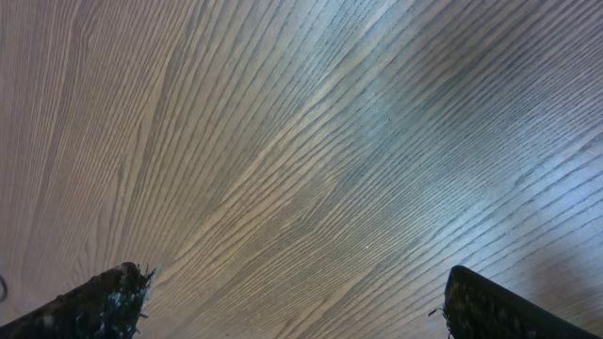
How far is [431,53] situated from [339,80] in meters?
0.070

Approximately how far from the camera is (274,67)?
0.259 meters

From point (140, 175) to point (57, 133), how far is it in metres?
0.125

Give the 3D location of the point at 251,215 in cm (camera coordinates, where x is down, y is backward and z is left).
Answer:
(5.2, -33.7, 5.3)

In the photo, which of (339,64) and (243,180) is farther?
(243,180)

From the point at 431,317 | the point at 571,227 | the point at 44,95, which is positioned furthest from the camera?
the point at 44,95

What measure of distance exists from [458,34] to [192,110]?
0.237m

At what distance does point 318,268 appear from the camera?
1.120ft

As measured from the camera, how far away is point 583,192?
0.228m

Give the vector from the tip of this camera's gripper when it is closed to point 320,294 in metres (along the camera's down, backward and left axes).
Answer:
(0.113, -0.262, -0.026)

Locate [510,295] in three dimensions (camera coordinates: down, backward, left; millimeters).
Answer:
(31, -73, -51)

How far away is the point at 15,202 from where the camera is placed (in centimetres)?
47.6

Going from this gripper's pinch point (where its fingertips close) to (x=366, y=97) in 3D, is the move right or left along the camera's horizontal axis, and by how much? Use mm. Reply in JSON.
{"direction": "right", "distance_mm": 55}

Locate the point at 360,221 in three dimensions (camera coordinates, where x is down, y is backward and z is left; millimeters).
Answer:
(52, -298, -60)

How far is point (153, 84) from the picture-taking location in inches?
11.92

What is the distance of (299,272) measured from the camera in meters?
0.353

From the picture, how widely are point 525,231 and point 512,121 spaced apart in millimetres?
99

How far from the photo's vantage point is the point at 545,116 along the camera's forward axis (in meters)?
0.215

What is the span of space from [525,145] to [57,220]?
1.951 feet

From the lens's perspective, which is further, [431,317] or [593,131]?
[431,317]

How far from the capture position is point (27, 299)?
0.615 meters

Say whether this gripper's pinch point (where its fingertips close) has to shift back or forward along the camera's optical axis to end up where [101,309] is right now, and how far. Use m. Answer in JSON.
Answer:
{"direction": "back", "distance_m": 0.021}

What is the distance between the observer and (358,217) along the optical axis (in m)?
0.297

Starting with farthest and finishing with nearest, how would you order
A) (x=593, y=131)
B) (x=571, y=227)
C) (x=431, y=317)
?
(x=431, y=317), (x=571, y=227), (x=593, y=131)

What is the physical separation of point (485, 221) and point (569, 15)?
0.520ft

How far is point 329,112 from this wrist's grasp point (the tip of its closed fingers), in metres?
0.188

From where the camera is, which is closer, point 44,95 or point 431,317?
point 431,317
